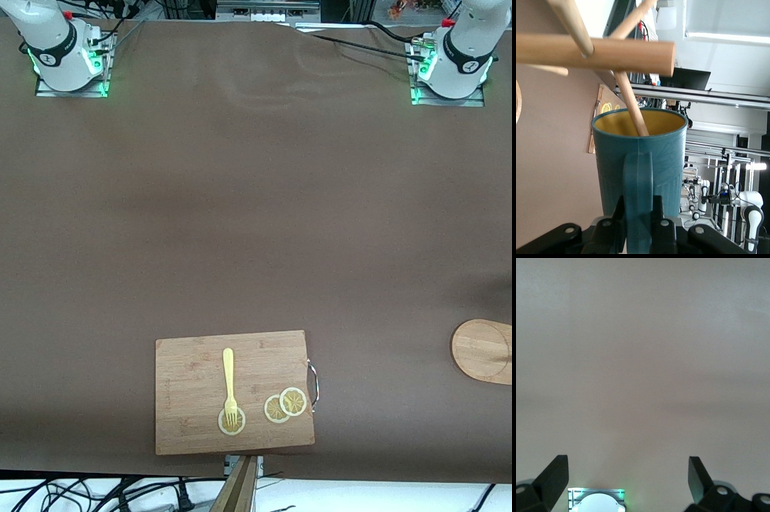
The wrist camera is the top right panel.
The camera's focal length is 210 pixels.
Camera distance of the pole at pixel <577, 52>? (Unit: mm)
The camera is 153 millimeters from the pole at pixel <577, 52>.
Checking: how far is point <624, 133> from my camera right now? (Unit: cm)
The depth is 19.9 centimeters.
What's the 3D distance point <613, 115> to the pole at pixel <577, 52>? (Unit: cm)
approx 6.0 centimeters
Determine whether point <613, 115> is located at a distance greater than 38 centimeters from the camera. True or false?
False
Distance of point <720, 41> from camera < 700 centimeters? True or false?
True
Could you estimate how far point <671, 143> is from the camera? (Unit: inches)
About 5.7 inches from the camera.
